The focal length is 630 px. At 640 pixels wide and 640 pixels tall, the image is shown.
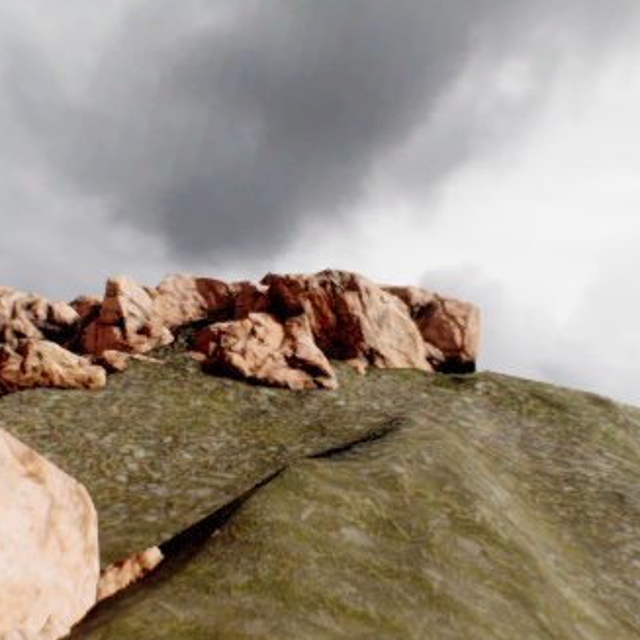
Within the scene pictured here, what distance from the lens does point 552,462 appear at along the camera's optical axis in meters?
47.5

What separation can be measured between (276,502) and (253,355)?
123 ft

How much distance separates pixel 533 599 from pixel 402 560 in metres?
4.54

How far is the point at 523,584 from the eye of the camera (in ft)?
68.9

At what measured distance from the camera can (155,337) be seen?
6354cm

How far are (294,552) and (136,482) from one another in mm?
18749

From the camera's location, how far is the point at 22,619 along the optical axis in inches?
528

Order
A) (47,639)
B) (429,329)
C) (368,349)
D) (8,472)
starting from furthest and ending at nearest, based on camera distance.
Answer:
(429,329) > (368,349) > (8,472) > (47,639)

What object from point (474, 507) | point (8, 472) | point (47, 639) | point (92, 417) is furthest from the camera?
point (92, 417)

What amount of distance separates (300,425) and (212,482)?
13237 millimetres

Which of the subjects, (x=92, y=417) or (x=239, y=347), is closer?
(x=92, y=417)

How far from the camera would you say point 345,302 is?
221 ft

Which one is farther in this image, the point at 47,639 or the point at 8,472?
the point at 8,472

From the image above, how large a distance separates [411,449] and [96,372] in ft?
99.0

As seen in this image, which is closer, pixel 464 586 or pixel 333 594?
pixel 333 594

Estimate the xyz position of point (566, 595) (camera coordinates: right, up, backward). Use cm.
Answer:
(868, -994, -2269)

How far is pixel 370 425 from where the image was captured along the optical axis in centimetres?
4472

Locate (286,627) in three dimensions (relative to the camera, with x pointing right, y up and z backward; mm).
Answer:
(-781, -7023, -13739)

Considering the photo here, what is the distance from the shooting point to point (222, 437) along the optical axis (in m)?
43.0

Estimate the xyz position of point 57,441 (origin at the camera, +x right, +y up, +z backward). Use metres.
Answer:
(-16.59, -7.75, -37.49)

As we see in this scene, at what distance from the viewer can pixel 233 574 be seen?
1669 centimetres

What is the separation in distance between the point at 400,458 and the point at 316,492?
6249 millimetres

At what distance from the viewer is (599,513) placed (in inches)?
1453
